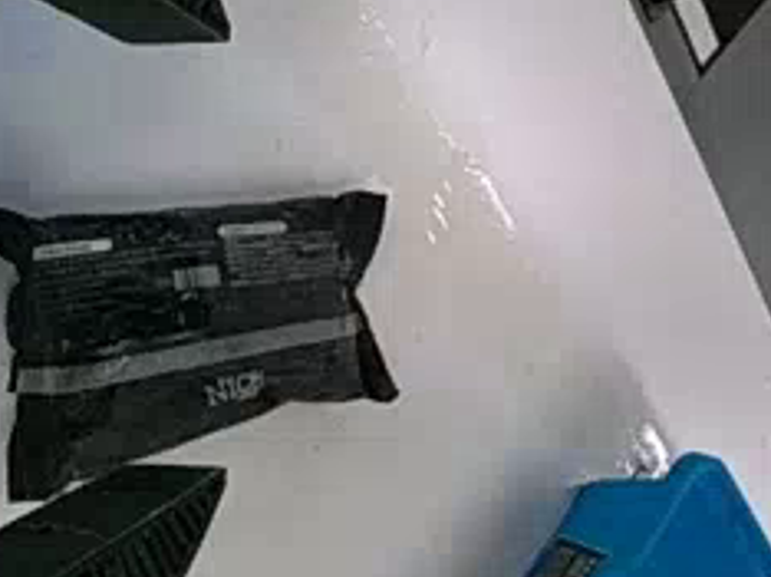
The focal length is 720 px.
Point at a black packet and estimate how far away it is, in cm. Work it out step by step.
Pixel: (186, 321)
Opposite edges: (13, 355), (372, 331)
Apparent size = √((372 − 13)² + (355 − 331)²) = 360 px
Physical size ≈ 11.9 cm
Distance = focal length × physical size / apparent size = 720 × 11.9 / 360 = 23.8 cm
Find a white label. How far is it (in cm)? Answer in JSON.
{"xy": [77, 248], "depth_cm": 21.4}
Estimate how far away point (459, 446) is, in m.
0.34
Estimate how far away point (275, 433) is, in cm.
28.0
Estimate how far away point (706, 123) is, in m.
1.78
